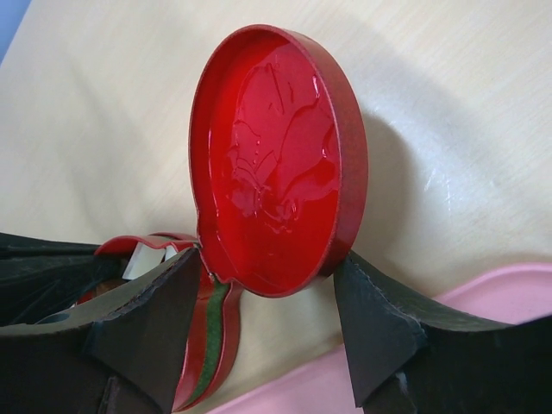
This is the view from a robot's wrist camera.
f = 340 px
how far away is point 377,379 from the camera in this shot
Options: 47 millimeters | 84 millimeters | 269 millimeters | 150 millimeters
84 millimeters
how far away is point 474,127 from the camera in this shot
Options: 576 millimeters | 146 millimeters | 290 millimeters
146 millimeters
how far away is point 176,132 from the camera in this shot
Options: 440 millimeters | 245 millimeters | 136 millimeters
245 millimeters
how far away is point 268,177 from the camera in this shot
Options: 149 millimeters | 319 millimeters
149 millimeters
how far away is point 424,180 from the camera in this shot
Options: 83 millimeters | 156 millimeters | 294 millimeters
156 millimeters
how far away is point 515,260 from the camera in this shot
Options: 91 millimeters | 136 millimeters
136 millimeters
